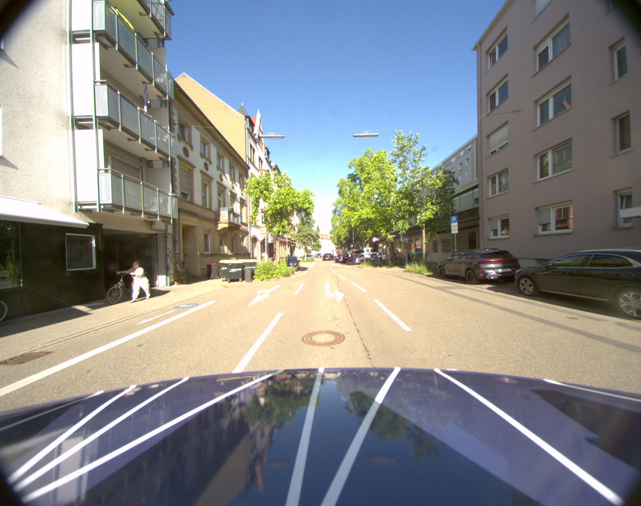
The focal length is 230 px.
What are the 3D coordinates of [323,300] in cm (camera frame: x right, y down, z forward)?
(7, 161, 798)

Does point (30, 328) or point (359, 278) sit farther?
point (359, 278)

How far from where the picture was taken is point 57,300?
22.5ft

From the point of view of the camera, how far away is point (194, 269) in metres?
14.3

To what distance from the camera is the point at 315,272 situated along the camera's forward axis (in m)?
20.6

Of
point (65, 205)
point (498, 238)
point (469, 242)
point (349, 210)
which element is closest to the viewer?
point (65, 205)

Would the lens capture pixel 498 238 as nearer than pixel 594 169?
No

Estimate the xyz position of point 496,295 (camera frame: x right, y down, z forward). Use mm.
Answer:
(6580, 1504, 8463)

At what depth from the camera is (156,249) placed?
11.4 metres

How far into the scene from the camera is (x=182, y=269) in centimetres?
1248

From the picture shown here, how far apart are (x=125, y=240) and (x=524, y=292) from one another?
17.5 meters

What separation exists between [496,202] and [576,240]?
527 cm

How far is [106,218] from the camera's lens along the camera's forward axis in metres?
8.53

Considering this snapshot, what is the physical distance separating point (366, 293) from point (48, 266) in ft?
33.9

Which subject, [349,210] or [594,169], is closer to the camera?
[594,169]

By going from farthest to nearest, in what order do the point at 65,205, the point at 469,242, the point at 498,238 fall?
1. the point at 469,242
2. the point at 498,238
3. the point at 65,205

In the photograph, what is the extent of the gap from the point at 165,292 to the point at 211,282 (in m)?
3.76

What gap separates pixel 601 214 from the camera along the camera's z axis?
8.88m

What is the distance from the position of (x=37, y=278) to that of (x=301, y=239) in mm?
33613

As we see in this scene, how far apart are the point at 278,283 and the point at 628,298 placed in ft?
42.7

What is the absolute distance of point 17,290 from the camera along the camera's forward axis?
599 cm

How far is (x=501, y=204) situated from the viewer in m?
14.0

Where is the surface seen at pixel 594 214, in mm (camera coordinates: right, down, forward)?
(11058, -1649, 9134)
